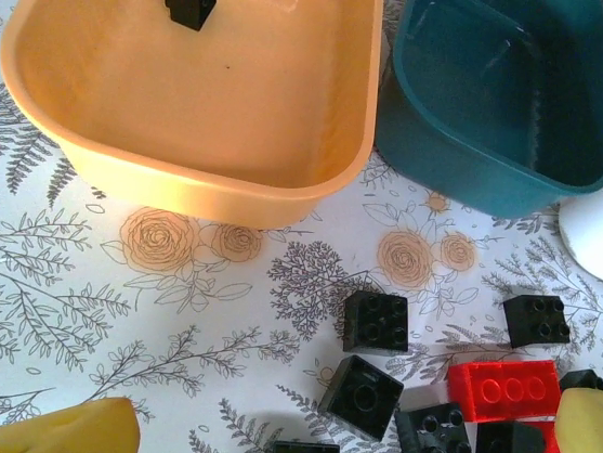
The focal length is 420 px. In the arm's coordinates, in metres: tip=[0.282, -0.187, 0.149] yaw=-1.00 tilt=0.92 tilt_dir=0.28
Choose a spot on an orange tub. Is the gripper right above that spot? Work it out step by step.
Orange tub: pixel (237, 121)
Spot straight below the gripper: (252, 432)
Gap right in the picture ~ -0.023 m
Gap up in the picture ~ 0.180 m
Picture right, in the arm's axes = (cos(yaw), sin(yaw)) = (cos(-1.00), sin(-1.00)) = (0.540, -0.841)
Picture up, in the arm's axes = (-sin(yaw), cos(yaw)) = (0.841, 0.540)
Move = gap right * picture right + gap up * picture up = -0.023 * (0.540, -0.841) + 0.180 * (0.841, 0.540) = (0.139, 0.117) m
New position = tip + move = (0.282, -0.187) + (0.139, 0.117) = (0.421, -0.070) m
Length of the move = sqrt(0.139**2 + 0.117**2) = 0.182 m
Lined up (within 0.02 m)? 0.182 >= 0.02, so no
